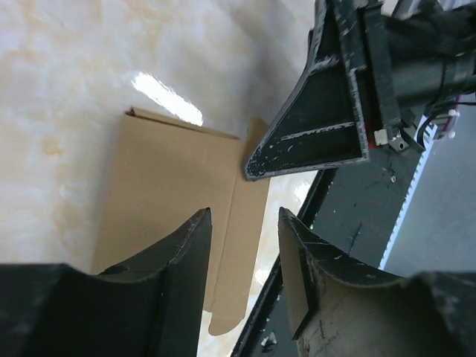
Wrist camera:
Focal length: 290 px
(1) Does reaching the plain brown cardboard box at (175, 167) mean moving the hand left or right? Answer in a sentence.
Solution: For alignment with the plain brown cardboard box at (175, 167), the direction of travel is left.
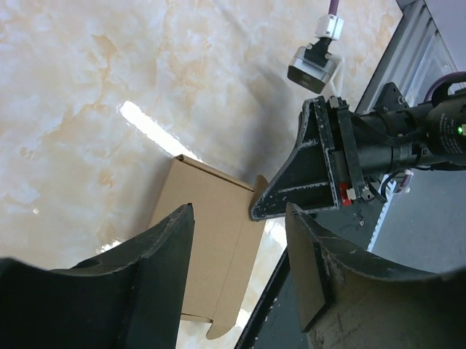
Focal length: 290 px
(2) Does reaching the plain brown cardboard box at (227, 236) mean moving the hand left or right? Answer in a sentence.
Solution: For alignment with the plain brown cardboard box at (227, 236), the direction of travel is left.
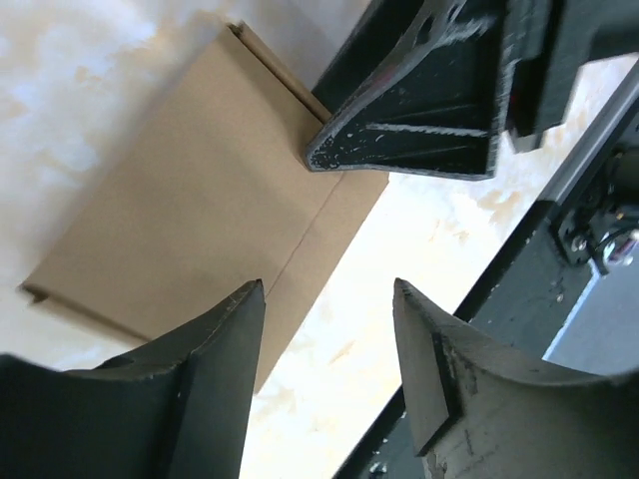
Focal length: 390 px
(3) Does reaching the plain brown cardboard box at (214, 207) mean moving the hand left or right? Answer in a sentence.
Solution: For alignment with the plain brown cardboard box at (214, 207), the direction of travel is left.
